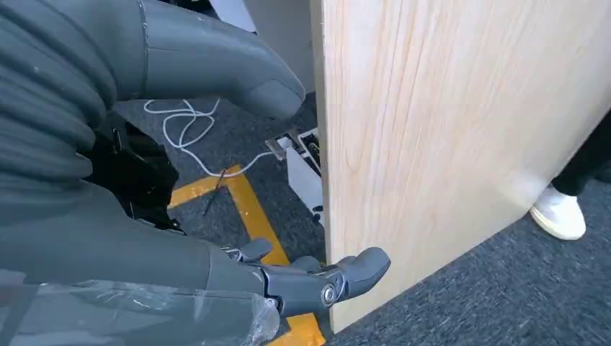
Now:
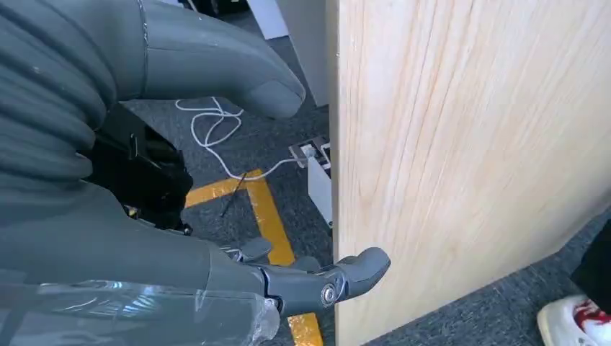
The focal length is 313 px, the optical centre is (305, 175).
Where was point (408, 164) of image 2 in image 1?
[389, 130]
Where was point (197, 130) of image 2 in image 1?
[170, 132]
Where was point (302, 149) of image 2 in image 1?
[279, 142]
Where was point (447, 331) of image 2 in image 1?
[433, 298]
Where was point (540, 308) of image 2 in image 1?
[513, 268]
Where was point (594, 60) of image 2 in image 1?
[541, 27]
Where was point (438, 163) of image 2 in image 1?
[415, 128]
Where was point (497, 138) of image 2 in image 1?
[465, 103]
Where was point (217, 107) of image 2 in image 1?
[188, 108]
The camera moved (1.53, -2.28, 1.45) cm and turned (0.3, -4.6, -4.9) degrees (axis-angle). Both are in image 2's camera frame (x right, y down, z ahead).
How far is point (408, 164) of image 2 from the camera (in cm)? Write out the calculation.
Match in image 1: (389, 130)
Lens distortion: small
Corrected for the turn = (389, 130) rotated by (-0.3, 4.6, 4.9) degrees = (420, 139)
Shift in y = 139 - 164 = -25 px
Pixels from centre = 139 - 175 = -36 px
Depth = (focal length × move down - pixels from centre × move ahead) / shift = (313 × (-2.28) - (-36) × 1.45) / (-25) = (-713.64 - (-52.2)) / (-25) = -661.44 / (-25) = 26.5 cm
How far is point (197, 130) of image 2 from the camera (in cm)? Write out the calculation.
Match in image 1: (170, 132)
Lens distortion: small
Corrected for the turn = (170, 132) rotated by (-0.3, 4.6, 4.9) degrees = (203, 125)
Shift in x = 203 - 197 = 6 px, too small to triangulate
Estimated depth ≈ 117.2 cm
